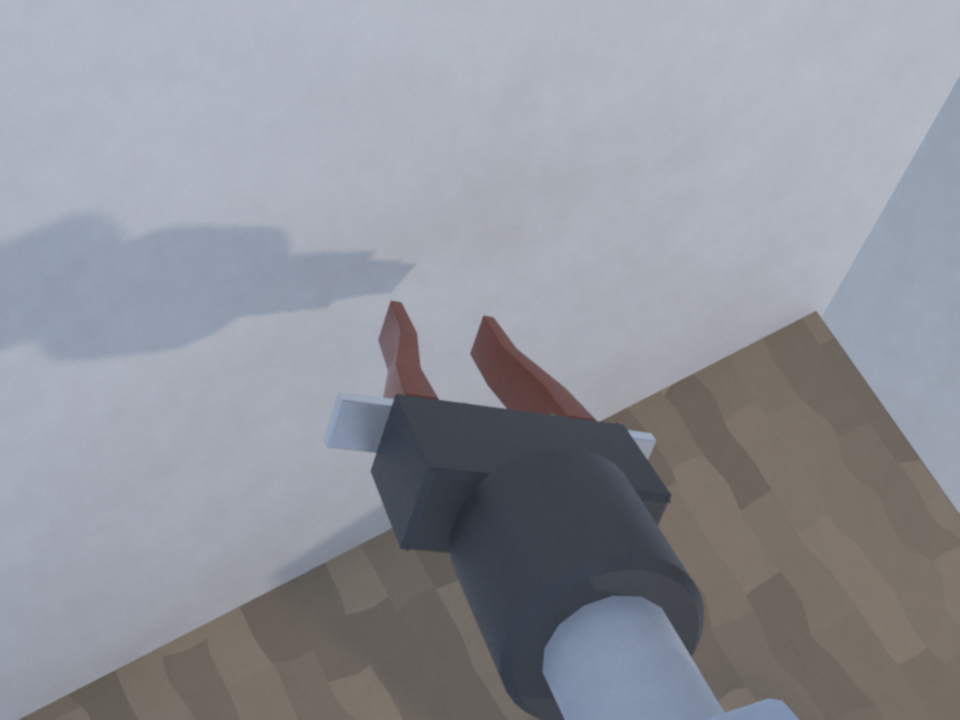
camera to pixel (421,446) distance pls
(A) 45.9 centimeters
(B) 83.0 centimeters
(A) 45.9 centimeters

the depth at pixel (9,340)?
(A) 49.8 centimeters
(B) 34.3 centimeters
(C) 72.4 centimeters
(A) 49.8 centimeters

How far from the camera would you say pixel (117,639) is?
(A) 83.1 centimeters
(B) 124.3 centimeters
(A) 83.1 centimeters

Does the camera see pixel (563,240) from a shorter distance than pixel (322,649)?
(A) Yes
(B) No
(A) Yes

How far does the camera sit from pixel (419,483)?
(A) 45.4 centimeters
(B) 88.2 centimeters
(C) 171.5 centimeters
(A) 45.4 centimeters

How far does the camera sit from pixel (563,677)?
(A) 24.6 centimeters
(B) 40.0 centimeters
(B) 40.0 centimeters

Tell me how far it is between pixel (563,677) and pixel (117,639).
(A) 49.5 centimeters
(B) 100.2 centimeters
(A) 49.5 centimeters

